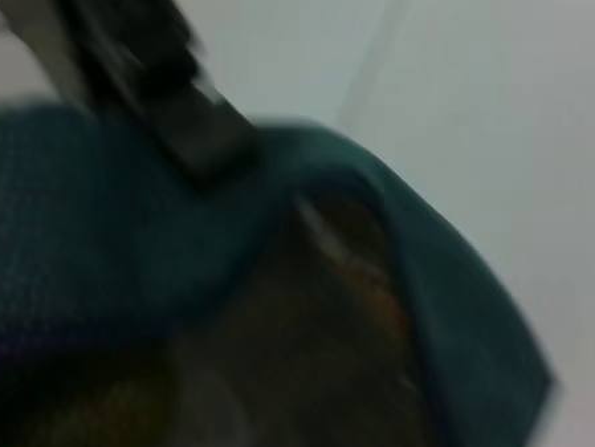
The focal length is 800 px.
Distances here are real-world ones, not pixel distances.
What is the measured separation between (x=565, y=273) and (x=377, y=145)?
8.25 inches

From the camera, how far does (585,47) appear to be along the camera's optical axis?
16.79 inches

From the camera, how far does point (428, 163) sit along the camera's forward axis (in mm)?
528

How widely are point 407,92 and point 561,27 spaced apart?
0.461 feet

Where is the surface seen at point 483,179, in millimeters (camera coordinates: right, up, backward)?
(111, 26, -478)

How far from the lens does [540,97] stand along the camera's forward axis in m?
0.449

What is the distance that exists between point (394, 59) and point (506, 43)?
122mm

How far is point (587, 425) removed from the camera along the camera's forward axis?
38.5 centimetres

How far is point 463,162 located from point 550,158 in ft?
0.234

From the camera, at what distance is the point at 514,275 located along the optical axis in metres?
0.442

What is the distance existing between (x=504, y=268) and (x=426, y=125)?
0.429ft

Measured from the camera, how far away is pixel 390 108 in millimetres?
580

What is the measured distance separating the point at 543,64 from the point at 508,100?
0.030 metres

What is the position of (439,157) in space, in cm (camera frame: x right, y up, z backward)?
(9.2, 4.3, -51.9)

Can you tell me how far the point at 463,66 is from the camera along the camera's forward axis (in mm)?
515

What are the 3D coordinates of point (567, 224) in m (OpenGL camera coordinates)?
(0.140, -0.001, -0.415)

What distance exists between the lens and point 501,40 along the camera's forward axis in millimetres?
486

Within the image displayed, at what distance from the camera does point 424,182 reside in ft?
1.730
